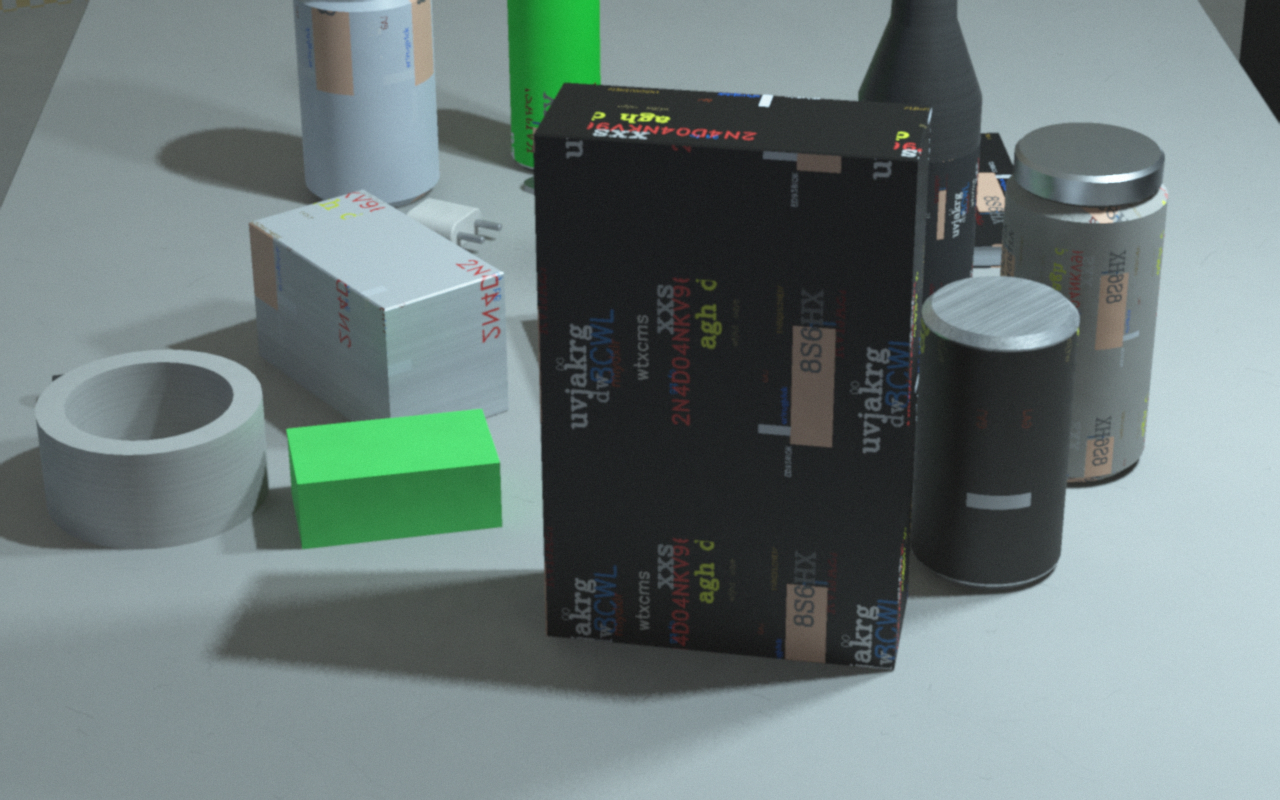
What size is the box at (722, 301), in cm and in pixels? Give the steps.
Real span: about 23.3 cm
Edge pixels: (706, 651), (733, 93)
Span in the image = sqrt((733 - 706)^2 + (651 - 93)^2) = 559 px
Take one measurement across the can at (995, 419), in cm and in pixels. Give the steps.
Real span: about 13.4 cm
Edge pixels: (987, 588), (1002, 276)
Span in the image = sqrt((1002 - 987)^2 + (588 - 276)^2) = 312 px
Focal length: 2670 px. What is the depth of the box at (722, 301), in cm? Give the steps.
Distance from the camera = focal length * real span / span in the image = 2670 * 23.3 / 559 = 111.3 cm
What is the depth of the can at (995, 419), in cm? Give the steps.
Distance from the camera = focal length * real span / span in the image = 2670 * 13.4 / 312 = 114.7 cm
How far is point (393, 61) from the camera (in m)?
1.469
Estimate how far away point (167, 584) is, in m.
1.159
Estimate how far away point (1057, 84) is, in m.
1.677
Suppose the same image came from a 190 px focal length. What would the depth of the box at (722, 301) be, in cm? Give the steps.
Distance from the camera = focal length * real span / span in the image = 190 * 23.3 / 559 = 7.9 cm
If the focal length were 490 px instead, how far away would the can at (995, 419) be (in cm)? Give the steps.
Distance from the camera = focal length * real span / span in the image = 490 * 13.4 / 312 = 21.0 cm
